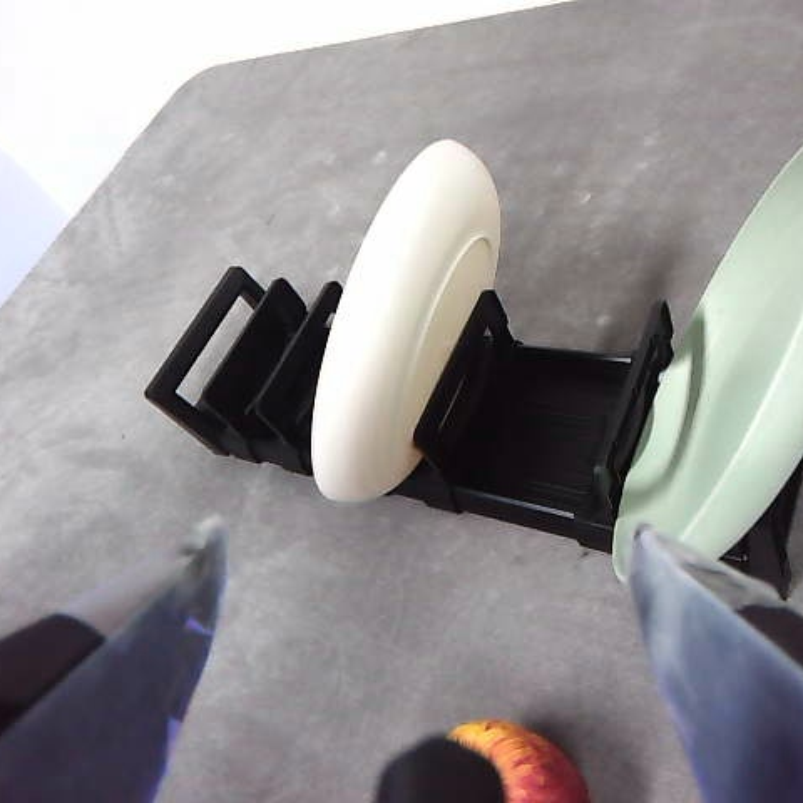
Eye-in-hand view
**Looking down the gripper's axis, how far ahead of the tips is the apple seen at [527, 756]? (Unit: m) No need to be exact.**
About 0.11 metres.

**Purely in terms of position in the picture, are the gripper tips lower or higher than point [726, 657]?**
Higher.

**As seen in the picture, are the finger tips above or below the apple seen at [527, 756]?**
Above.

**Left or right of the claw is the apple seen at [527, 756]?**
Right.

